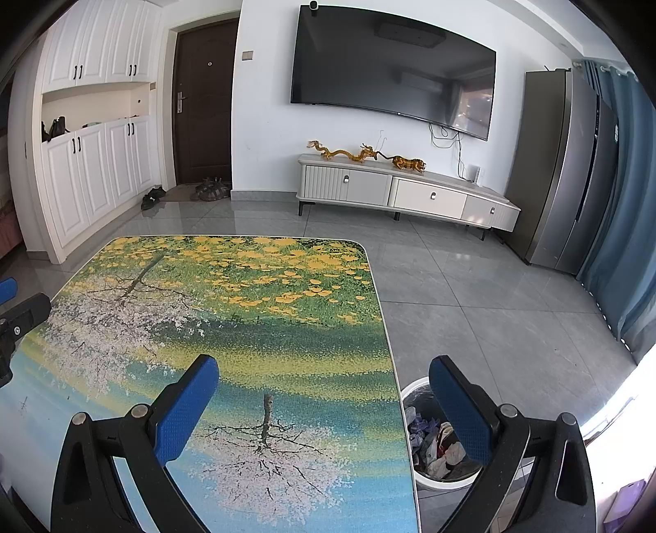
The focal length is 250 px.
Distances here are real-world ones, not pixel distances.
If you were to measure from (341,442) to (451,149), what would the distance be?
216.2 cm

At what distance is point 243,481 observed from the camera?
0.149m

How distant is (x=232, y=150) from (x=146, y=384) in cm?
200.4

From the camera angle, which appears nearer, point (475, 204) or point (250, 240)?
point (250, 240)

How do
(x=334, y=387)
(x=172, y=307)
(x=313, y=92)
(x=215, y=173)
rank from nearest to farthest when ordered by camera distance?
(x=334, y=387) → (x=172, y=307) → (x=313, y=92) → (x=215, y=173)

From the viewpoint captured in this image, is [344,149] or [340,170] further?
[344,149]

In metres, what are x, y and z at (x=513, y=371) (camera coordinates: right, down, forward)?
(0.781, 0.354, 0.778)

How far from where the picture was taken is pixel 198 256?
0.409m

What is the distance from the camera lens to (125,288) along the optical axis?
32.1 centimetres

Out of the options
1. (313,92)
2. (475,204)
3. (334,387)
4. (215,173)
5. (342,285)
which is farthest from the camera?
(215,173)

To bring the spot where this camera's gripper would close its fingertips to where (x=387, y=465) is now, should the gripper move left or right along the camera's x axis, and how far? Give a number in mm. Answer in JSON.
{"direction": "right", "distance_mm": 52}

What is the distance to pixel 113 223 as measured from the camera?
5.280 feet

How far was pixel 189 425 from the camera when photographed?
0.068 m

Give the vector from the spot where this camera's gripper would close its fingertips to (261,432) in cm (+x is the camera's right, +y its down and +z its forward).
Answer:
(-5.5, 9.1, 5.9)

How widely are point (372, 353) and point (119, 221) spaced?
2430 millimetres

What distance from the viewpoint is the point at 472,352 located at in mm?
860

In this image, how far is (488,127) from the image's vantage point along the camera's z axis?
1410 millimetres

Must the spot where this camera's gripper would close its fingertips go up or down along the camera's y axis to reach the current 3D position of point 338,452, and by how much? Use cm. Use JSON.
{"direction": "down", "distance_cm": 10.4}

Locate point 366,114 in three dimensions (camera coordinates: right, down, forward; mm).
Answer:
(314, -1256, 1522)

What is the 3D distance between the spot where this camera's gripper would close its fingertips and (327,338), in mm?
157

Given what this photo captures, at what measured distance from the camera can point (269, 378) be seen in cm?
23.5

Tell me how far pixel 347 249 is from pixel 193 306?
0.280 meters

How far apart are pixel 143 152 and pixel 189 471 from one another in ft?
9.418

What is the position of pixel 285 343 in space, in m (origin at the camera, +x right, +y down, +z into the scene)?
(-0.043, 0.064, 0.273)

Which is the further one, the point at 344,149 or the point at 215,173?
the point at 215,173

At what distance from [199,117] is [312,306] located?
9.034 feet

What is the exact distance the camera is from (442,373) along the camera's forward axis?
0.284ft
